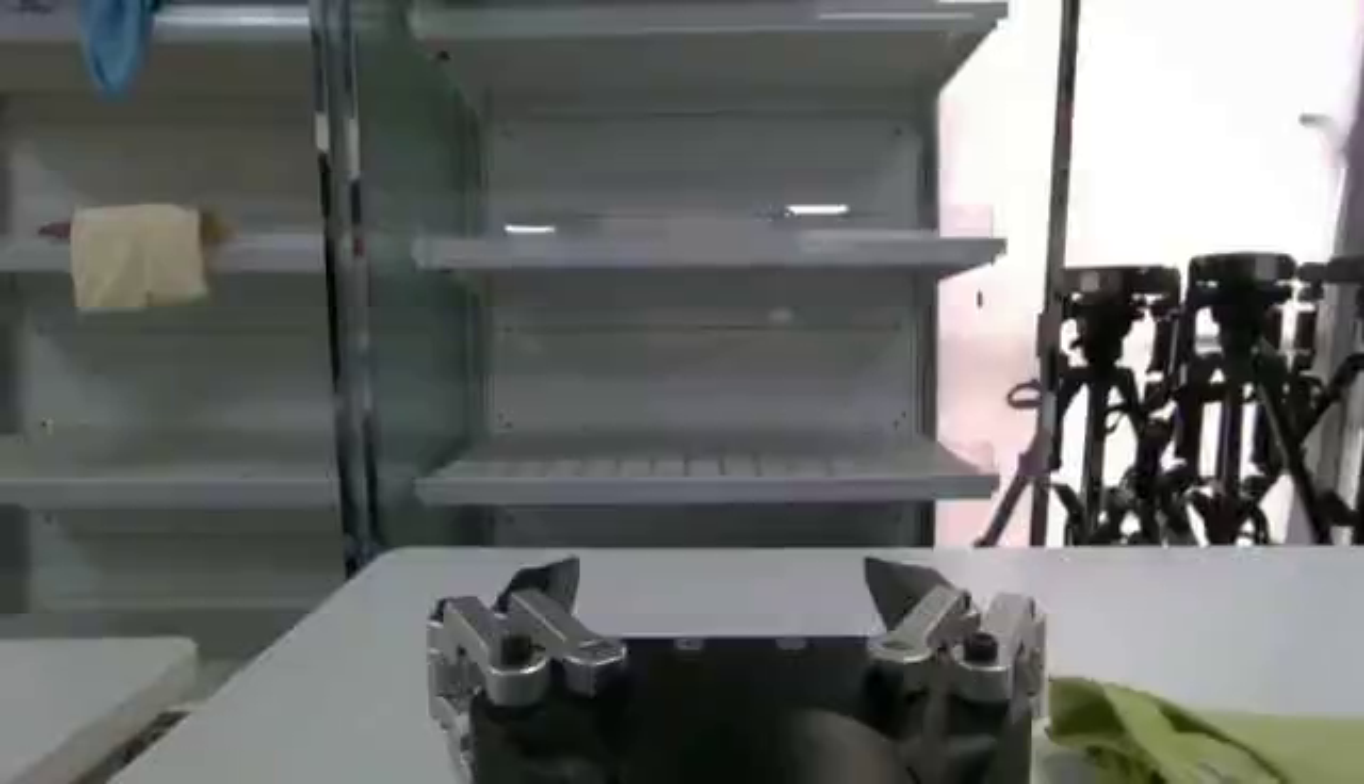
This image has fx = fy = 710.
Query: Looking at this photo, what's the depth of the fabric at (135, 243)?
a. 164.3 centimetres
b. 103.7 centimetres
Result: b.
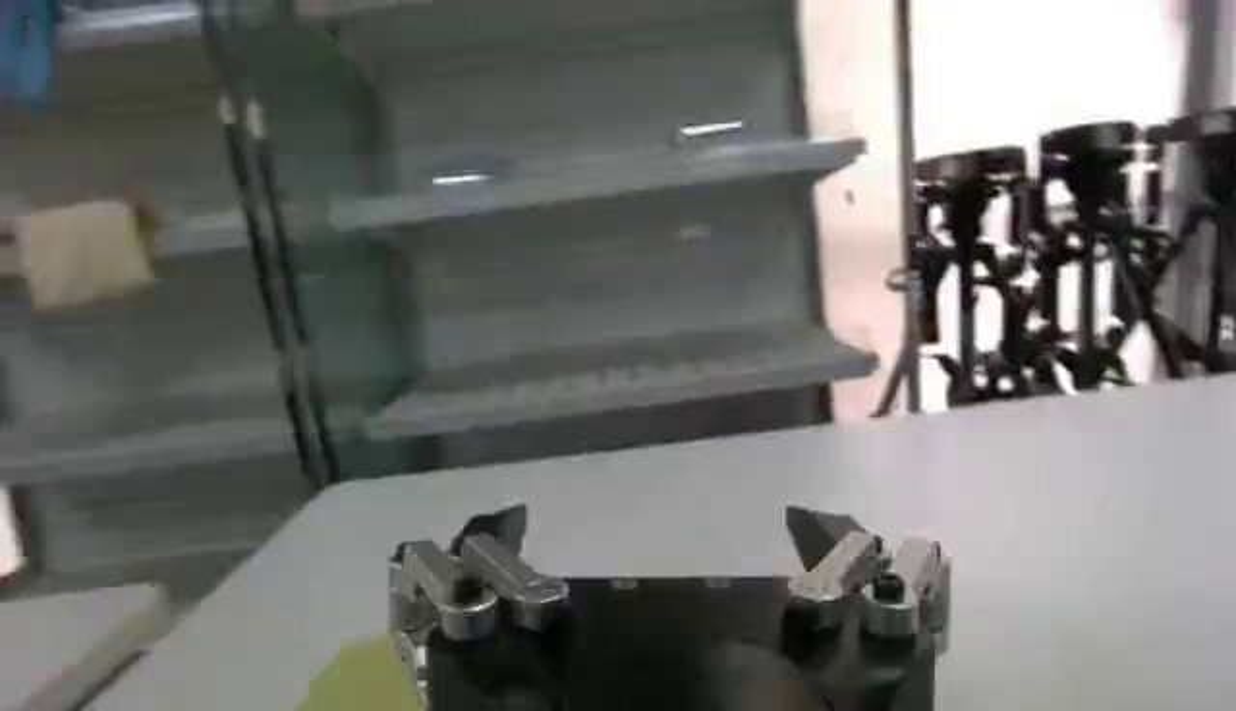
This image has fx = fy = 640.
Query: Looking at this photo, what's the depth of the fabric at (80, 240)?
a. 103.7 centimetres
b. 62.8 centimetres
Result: a.
